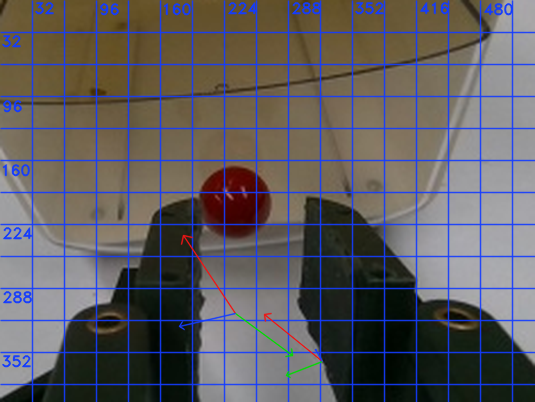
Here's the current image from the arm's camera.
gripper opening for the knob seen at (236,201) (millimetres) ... 14
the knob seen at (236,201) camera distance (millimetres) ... 99
